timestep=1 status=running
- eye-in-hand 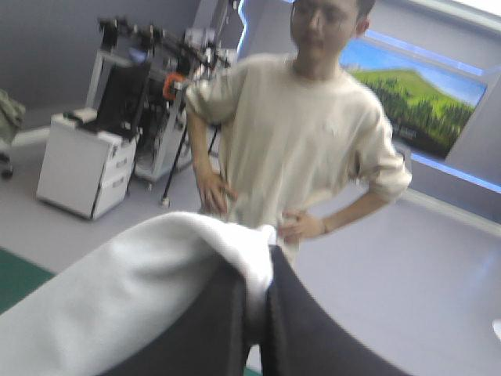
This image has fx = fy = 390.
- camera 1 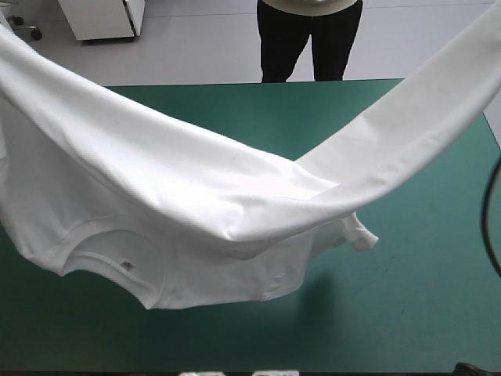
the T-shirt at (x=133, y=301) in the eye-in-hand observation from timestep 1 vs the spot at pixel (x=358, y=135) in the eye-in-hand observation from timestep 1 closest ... T-shirt at (x=133, y=301) in the eye-in-hand observation from timestep 1
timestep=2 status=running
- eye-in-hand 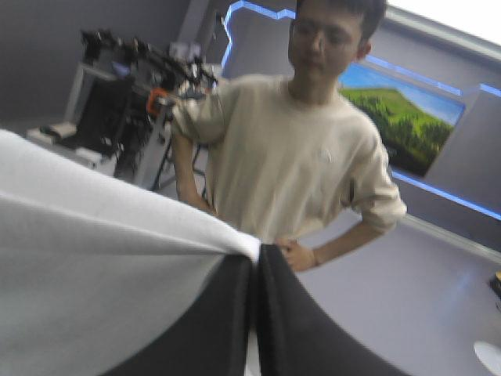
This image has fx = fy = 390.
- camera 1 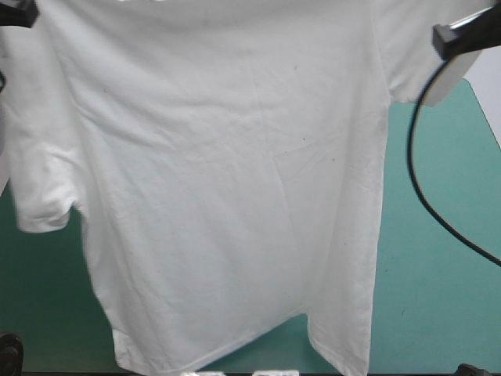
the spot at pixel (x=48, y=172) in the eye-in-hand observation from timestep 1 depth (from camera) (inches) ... 93.1
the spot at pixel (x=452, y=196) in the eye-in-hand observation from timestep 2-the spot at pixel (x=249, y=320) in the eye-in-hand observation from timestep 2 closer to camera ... spot at pixel (x=249, y=320) in the eye-in-hand observation from timestep 2
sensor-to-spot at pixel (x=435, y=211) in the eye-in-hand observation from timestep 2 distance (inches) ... 188.3
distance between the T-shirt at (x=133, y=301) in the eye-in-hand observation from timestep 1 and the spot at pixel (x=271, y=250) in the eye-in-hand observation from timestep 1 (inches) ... 1.6
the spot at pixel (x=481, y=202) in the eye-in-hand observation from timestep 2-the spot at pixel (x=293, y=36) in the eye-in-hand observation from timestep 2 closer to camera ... spot at pixel (x=293, y=36) in the eye-in-hand observation from timestep 2
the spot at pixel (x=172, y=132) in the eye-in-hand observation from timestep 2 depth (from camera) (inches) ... 44.4
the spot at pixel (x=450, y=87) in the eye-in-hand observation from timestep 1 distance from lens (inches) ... 179.8
